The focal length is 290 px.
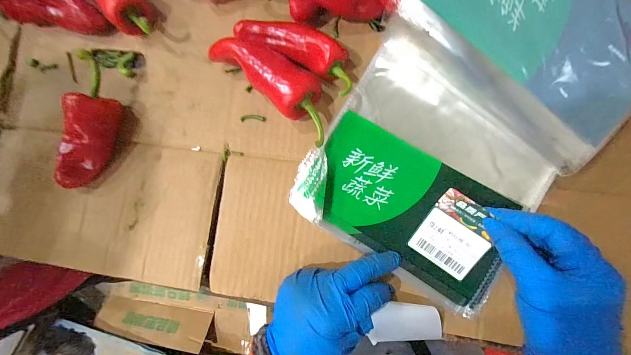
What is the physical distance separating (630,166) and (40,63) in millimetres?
646

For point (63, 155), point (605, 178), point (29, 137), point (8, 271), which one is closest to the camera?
point (605, 178)

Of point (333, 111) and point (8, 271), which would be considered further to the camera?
point (8, 271)

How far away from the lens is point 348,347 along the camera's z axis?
9.72 inches

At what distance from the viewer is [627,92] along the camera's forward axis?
9.03 inches

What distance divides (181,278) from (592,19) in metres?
0.432

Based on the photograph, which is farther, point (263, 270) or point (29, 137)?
point (29, 137)

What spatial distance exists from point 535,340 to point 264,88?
1.007 ft

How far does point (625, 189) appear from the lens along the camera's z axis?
0.268m

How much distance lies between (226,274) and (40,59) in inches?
13.60

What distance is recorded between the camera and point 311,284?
25.1 centimetres

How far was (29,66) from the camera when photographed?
0.349 m

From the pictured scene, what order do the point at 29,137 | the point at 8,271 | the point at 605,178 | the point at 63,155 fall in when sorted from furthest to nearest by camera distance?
the point at 8,271, the point at 29,137, the point at 63,155, the point at 605,178

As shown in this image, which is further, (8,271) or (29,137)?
(8,271)

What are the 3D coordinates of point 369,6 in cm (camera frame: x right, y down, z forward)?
(5.2, -16.7, 27.9)

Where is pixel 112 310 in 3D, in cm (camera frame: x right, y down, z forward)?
(-83.1, 54.2, 117.0)

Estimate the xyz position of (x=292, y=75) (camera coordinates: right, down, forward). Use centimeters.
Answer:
(-2.2, -9.7, 27.3)

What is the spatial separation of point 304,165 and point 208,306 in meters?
1.063

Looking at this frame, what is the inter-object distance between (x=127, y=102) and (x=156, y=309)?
1.157m

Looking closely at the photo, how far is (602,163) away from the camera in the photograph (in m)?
0.269

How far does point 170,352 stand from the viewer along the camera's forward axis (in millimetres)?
1076

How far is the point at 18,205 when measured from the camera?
0.338 metres

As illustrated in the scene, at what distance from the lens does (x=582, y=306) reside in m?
0.205
